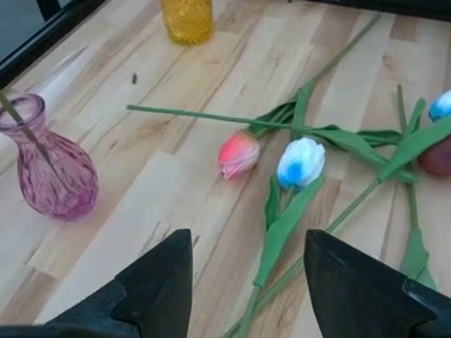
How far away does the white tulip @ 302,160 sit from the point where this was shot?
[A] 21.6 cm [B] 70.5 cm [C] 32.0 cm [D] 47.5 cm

[C] 32.0 cm

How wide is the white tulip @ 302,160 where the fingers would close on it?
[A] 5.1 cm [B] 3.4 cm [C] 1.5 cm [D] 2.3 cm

[B] 3.4 cm

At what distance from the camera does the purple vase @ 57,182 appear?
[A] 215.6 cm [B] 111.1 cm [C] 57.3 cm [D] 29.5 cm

[D] 29.5 cm

